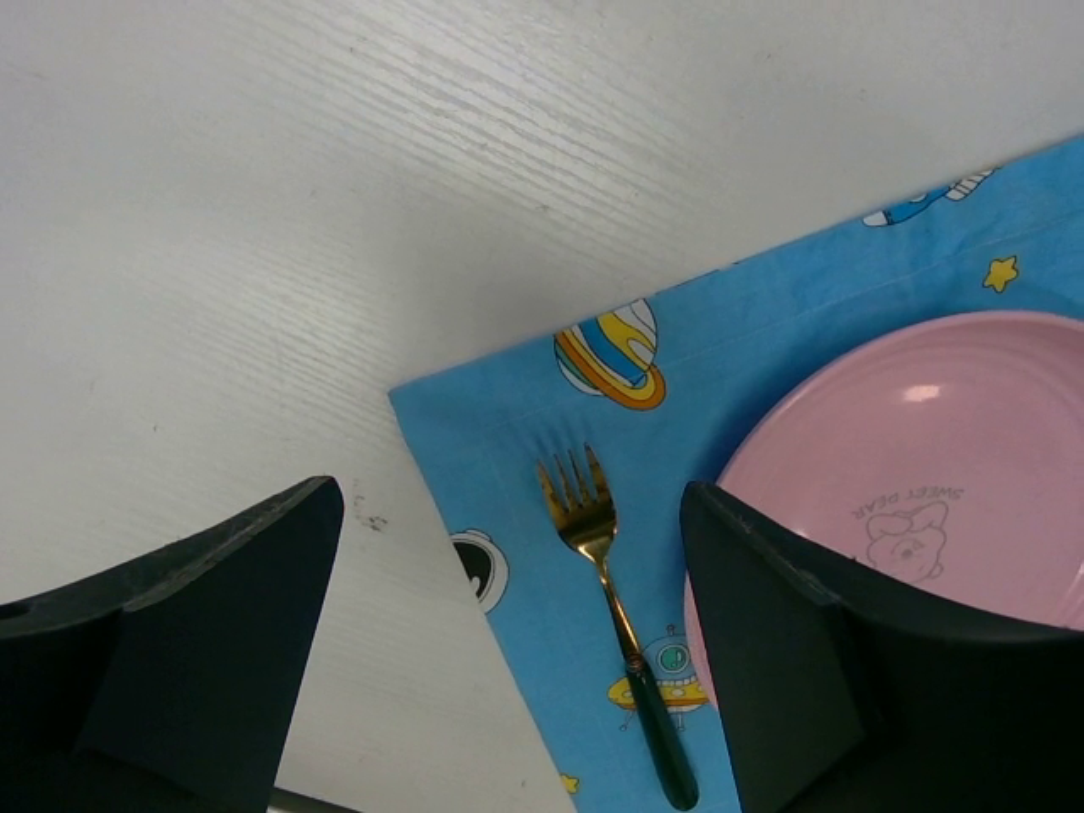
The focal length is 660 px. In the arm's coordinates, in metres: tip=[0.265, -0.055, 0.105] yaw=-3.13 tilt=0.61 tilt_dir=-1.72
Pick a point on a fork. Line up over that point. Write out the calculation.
Fork: pixel (585, 517)
Where the gripper would land: (493, 392)
Offset right in the picture ≈ 0.034 m
Offset up in the picture ≈ -0.049 m
Picture right, in the arm's axes = (cos(yaw), sin(yaw)) = (cos(-3.13), sin(-3.13)) = (-1.000, -0.012)
Picture up, in the arm's axes = (-sin(yaw), cos(yaw)) = (0.012, -1.000)
Move = offset right * picture right + offset up * picture up = 0.034 * (-1.000, -0.012) + (-0.049) * (0.012, -1.000) = (-0.035, 0.049) m
Target = tip + move = (0.265, -0.055) + (-0.035, 0.049) = (0.230, -0.006) m
Distance to move = sqrt((-0.035)^2 + 0.049^2) = 0.060 m
Lined up to begin with (within 0.02 m)? 0.060 >= 0.02, so no
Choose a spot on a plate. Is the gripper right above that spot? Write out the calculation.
Plate: pixel (923, 458)
Where the gripper would land: (493, 392)
Offset right in the picture ≈ 0.164 m
Offset up in the picture ≈ -0.028 m
Picture right, in the arm's axes = (cos(yaw), sin(yaw)) = (cos(-3.13), sin(-3.13)) = (-1.000, -0.012)
Picture up, in the arm's axes = (-sin(yaw), cos(yaw)) = (0.012, -1.000)
Move = offset right * picture right + offset up * picture up = 0.164 * (-1.000, -0.012) + (-0.028) * (0.012, -1.000) = (-0.164, 0.026) m
Target = tip + move = (0.265, -0.055) + (-0.164, 0.026) = (0.101, -0.029) m
Distance to move = sqrt((-0.164)^2 + 0.026^2) = 0.166 m
Lined up (within 0.02 m)? 0.166 >= 0.02, so no
